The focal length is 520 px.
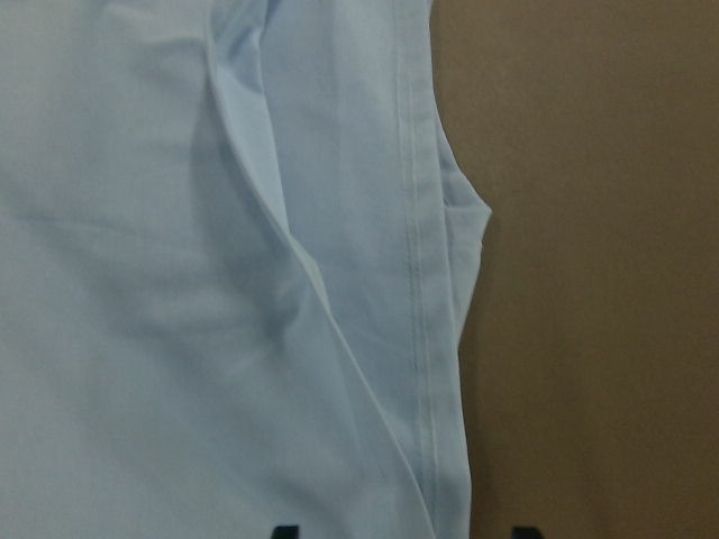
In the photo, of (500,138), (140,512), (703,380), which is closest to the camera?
(140,512)

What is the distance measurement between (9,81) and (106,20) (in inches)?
2.34

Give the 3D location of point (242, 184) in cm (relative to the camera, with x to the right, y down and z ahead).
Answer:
(-5.6, -3.9, 24.6)

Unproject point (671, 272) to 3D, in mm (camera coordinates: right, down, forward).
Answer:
(141, 2, 235)

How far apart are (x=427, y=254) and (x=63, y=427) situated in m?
0.166

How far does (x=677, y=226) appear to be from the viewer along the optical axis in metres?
0.244

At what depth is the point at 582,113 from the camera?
267mm

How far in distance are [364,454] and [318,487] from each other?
0.021 m

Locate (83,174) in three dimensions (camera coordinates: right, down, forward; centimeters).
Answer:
(-13.2, -4.5, 24.8)

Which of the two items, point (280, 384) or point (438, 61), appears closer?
point (280, 384)

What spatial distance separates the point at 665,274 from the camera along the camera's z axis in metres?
0.235

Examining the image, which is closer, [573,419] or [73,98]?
[573,419]

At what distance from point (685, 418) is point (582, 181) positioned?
114 mm

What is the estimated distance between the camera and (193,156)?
252mm

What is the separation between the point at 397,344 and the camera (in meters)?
0.220

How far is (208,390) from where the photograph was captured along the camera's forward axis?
21.1cm

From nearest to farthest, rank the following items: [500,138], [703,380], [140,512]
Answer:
[140,512]
[703,380]
[500,138]

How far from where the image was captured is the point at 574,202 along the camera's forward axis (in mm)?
248

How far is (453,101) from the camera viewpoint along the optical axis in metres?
0.269

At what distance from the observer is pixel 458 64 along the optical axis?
27.8 cm

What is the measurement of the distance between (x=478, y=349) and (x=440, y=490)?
5.8 centimetres

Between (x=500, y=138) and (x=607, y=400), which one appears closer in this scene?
(x=607, y=400)

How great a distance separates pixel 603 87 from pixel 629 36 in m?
0.041
